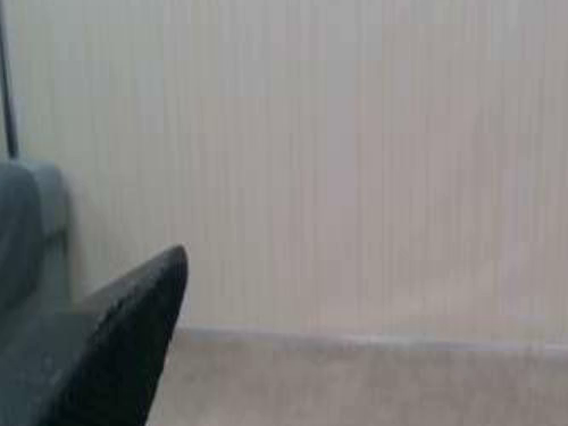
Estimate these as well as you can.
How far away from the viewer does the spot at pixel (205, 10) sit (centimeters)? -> 116.0 centimeters.
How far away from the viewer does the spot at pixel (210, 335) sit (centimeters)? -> 123.2 centimeters.
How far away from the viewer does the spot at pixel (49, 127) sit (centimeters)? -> 130.1 centimeters.
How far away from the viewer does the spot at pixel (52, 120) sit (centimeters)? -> 129.5 centimeters.
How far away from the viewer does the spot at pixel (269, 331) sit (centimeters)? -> 122.9 centimeters.
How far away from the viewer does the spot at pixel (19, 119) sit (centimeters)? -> 131.8 centimeters.
